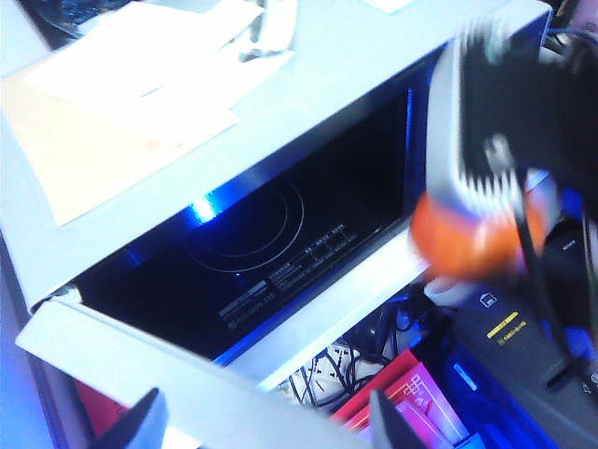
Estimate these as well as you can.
### The point at x=537, y=296 or the point at x=581, y=415: which one is nearer the camera? Tell me briefly.
Should be the point at x=537, y=296.

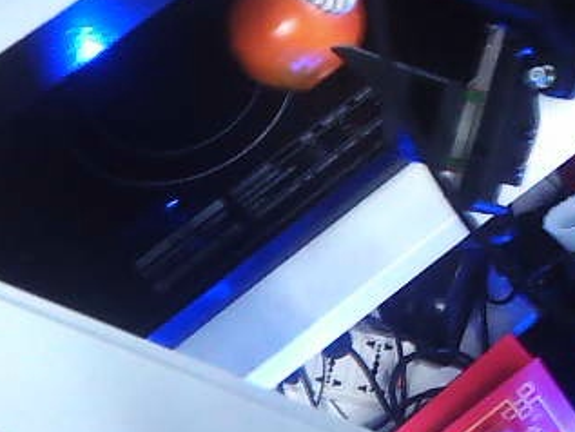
### The point at x=214, y=211 or the point at x=358, y=394: which one is nearer the camera? Tell me briefly.
Should be the point at x=214, y=211.

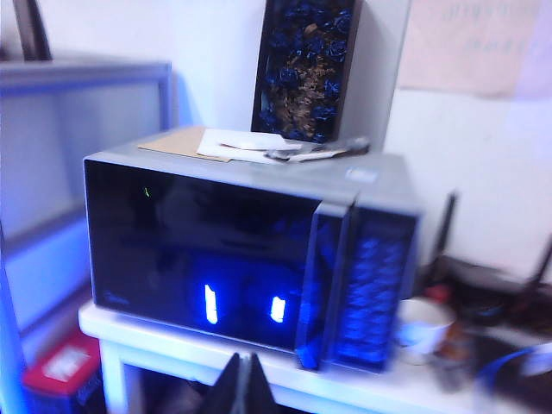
### The door @ x=198, y=259 or the point at x=502, y=160: which one is nearer the camera? Tell me briefly.
Should be the door @ x=198, y=259.

